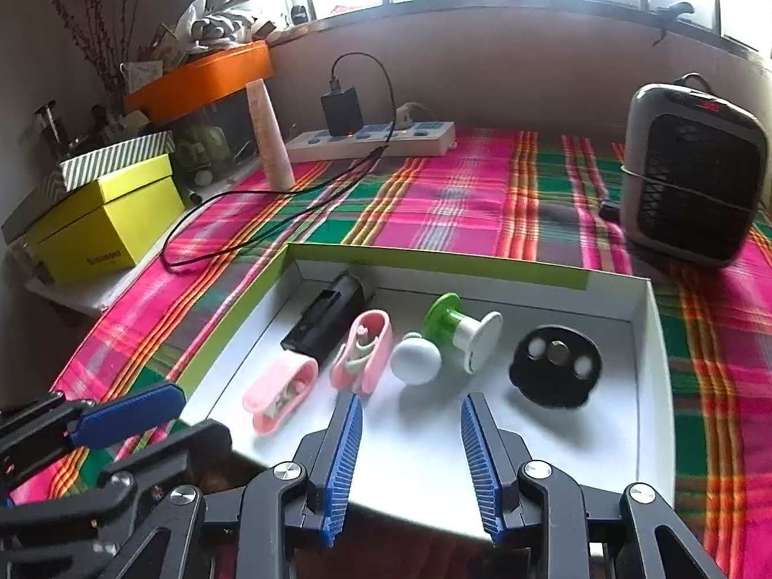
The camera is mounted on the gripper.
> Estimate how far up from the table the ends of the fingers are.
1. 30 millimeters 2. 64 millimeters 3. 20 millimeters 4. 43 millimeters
4
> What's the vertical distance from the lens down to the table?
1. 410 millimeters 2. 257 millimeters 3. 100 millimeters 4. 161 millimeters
4
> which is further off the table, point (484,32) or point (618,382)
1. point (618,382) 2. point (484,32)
2
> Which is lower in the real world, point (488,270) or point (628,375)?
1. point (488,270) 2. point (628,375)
2
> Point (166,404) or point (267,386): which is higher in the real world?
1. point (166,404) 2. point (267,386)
1
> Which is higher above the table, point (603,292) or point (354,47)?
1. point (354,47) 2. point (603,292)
1
